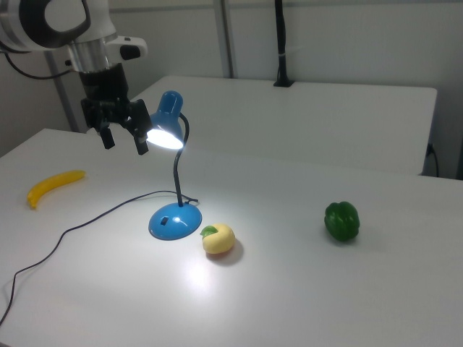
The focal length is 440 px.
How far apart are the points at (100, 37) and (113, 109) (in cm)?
12.8
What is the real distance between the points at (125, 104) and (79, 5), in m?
0.181
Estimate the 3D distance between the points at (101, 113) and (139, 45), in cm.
14.7
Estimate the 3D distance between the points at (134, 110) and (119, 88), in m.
0.049
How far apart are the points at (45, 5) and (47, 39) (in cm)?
4.6
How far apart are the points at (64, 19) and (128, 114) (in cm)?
20.8
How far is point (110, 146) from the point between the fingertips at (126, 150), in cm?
4.4
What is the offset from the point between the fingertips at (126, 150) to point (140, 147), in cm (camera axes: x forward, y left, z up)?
-3.9, -3.5, 0.3
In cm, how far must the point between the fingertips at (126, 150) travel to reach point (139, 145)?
5.3
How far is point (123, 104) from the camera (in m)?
0.775
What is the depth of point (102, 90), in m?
0.753
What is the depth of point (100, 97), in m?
0.759
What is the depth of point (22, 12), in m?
0.603
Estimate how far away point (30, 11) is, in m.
0.604
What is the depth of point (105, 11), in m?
0.715
